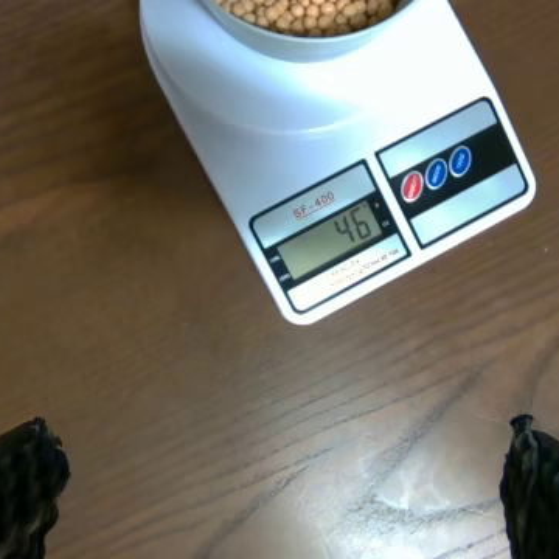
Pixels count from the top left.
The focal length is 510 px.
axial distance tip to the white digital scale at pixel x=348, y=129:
189 mm
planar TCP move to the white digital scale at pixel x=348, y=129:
Right by 30 mm; up by 29 mm
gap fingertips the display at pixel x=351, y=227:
177 mm
